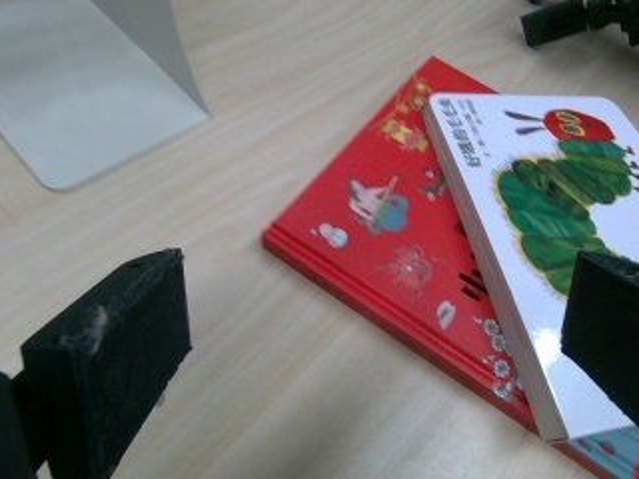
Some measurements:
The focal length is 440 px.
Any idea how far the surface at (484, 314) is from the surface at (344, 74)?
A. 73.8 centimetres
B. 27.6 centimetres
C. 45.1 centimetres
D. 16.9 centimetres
D. 16.9 centimetres

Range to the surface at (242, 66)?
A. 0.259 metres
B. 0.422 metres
A. 0.259 metres

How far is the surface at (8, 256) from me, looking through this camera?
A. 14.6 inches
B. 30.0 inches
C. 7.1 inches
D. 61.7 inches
C. 7.1 inches

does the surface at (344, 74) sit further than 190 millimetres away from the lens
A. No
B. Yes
B. Yes

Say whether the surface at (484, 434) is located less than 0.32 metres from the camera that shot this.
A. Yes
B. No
A. Yes

